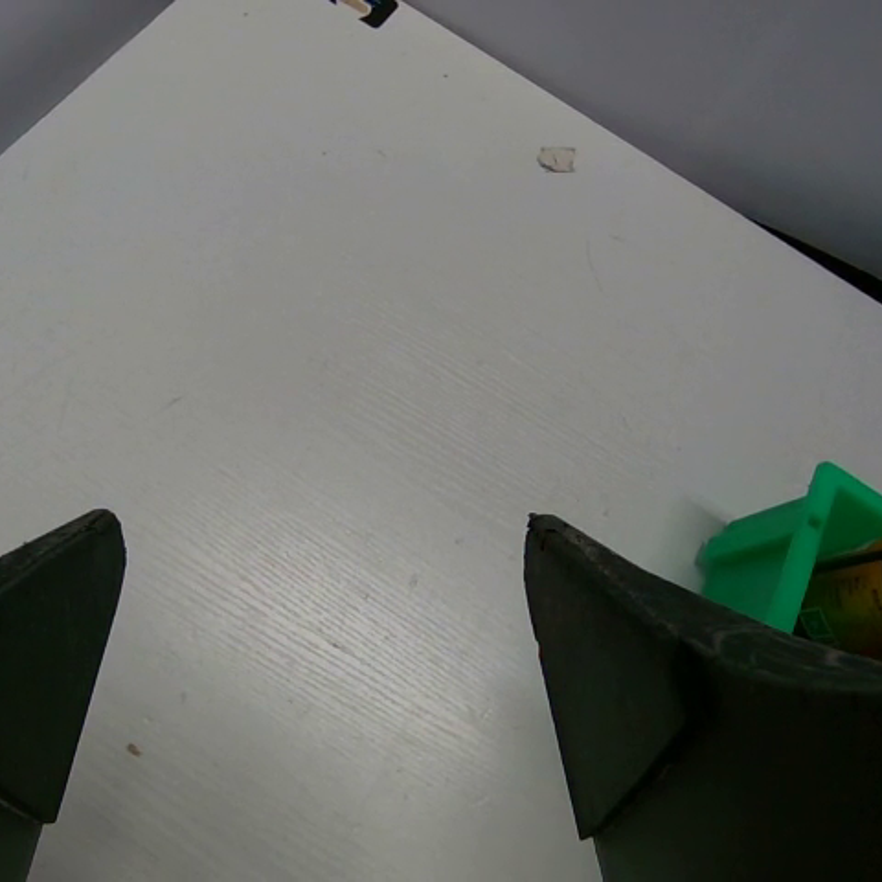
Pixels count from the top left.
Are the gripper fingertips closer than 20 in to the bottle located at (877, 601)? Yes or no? yes
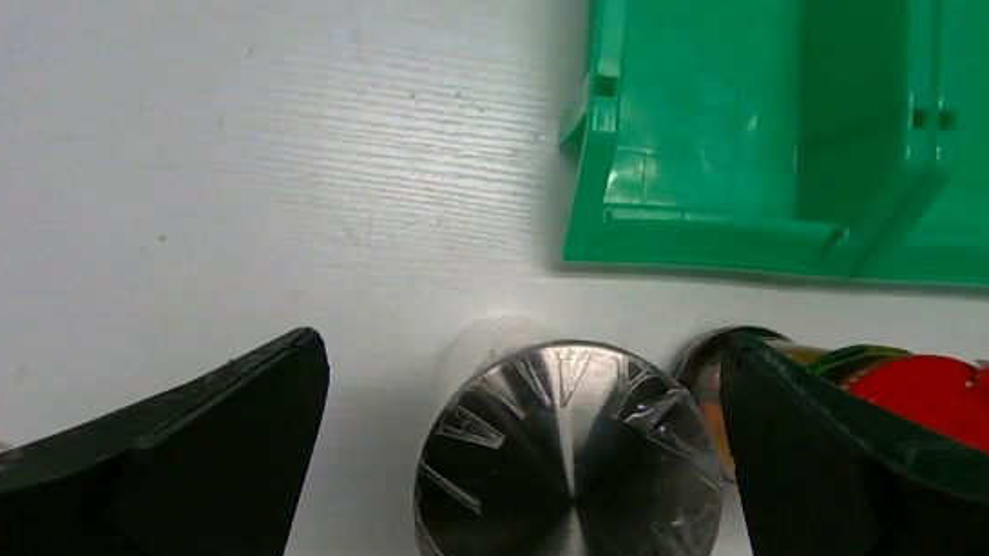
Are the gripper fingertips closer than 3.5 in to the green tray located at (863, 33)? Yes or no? no
